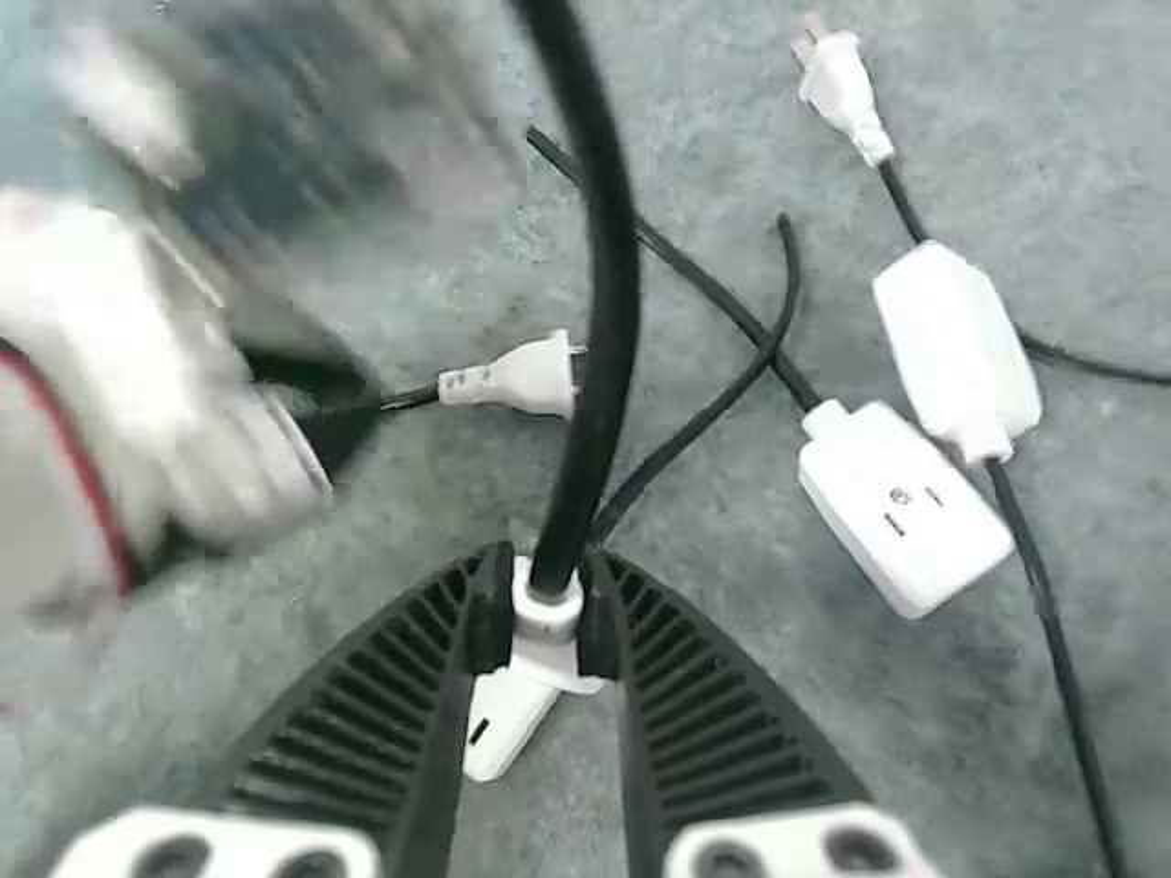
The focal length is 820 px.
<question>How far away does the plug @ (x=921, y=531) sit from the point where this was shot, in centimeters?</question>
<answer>about 20.0 cm</answer>
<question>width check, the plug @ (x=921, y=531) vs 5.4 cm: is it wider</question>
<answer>no</answer>
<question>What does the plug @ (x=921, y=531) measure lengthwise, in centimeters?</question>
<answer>about 5.7 cm</answer>
